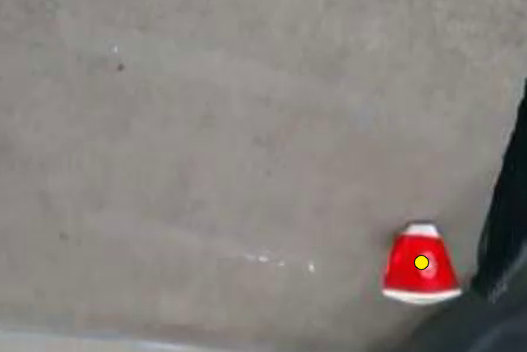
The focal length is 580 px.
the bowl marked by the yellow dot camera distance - 110.6cm
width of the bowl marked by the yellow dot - 13.1cm
